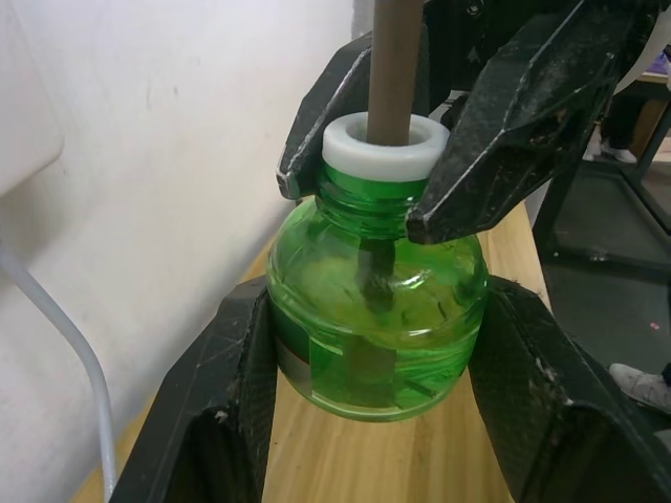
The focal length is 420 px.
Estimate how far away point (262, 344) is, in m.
0.07
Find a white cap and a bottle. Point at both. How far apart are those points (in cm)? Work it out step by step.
White cap: at (348, 154), depth ≈ 6.2 cm
Bottle: at (375, 340), depth ≈ 7.1 cm
Difference in the image plane ≈ 3.0 cm
Depth difference = 7.1 − 6.2 = 0.9 cm
Distance = √(difference in the image plane² + depth difference²) = √(3.0² + 0.9²) = 3.1 cm
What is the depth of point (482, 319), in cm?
8.0
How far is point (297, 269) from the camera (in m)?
0.07
